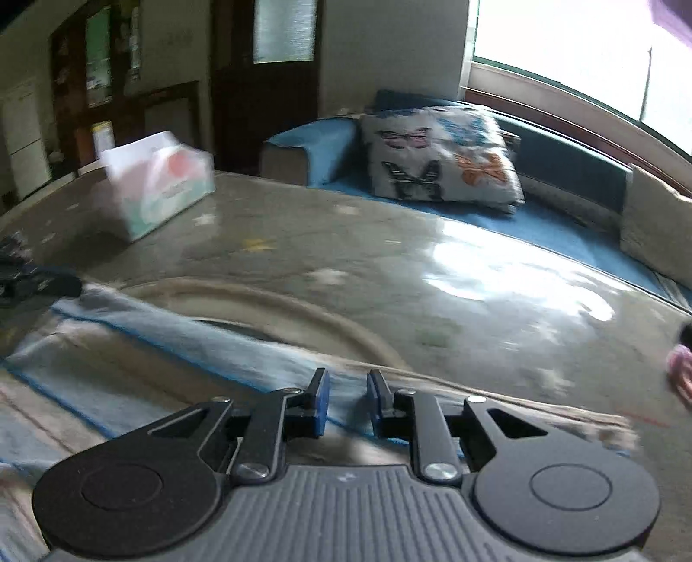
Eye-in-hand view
Between the spot at (190, 262) and the spot at (580, 208), the one that lies farther from the camera is the spot at (580, 208).
In this image, the depth of the spot at (470, 289) is roughly 0.24 m.
The direct distance between the spot at (287, 78) and the spot at (580, 208) works out to 1.89 m.
Comparing how far the spot at (342, 175) and the spot at (177, 68) are from the camera, the nearer is the spot at (342, 175).
Looking through the camera, the spot at (412, 372) is about 0.18 m away.
Relative to the camera, the spot at (287, 78) sits at a depth of 1.71 m.
